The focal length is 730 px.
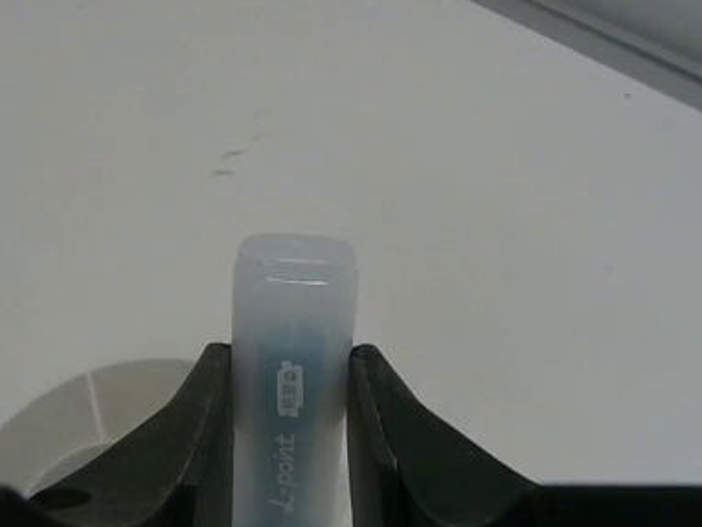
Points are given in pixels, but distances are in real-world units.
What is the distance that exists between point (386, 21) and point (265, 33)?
0.295 feet

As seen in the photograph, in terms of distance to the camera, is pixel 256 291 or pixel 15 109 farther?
pixel 15 109

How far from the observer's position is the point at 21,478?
0.271 m

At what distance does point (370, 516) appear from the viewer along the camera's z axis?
101 mm

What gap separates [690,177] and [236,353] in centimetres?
37.3

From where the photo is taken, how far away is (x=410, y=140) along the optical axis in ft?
1.515

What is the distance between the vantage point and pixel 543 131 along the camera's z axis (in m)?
0.459

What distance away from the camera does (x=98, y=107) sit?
50.0cm

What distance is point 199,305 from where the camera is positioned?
401 mm

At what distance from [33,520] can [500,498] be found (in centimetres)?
5.1

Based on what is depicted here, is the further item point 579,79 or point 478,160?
point 579,79

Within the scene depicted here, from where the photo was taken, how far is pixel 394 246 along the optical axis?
416mm

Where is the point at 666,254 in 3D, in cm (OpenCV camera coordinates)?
(17.1, -0.5, 40.2)

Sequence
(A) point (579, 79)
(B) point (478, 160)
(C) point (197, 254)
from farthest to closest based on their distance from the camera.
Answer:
1. (A) point (579, 79)
2. (B) point (478, 160)
3. (C) point (197, 254)

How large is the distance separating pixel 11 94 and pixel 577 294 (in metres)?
0.414

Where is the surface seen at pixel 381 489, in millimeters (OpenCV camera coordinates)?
(4, 27, 87)

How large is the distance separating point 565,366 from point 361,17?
305 millimetres

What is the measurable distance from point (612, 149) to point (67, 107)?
36.7cm

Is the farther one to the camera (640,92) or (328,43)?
(328,43)

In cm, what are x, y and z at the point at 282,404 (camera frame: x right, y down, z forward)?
(-1.4, 2.7, 14.0)

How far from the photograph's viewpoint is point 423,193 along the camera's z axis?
43.7cm

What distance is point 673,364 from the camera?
365 mm

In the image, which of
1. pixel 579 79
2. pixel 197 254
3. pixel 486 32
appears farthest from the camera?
pixel 486 32
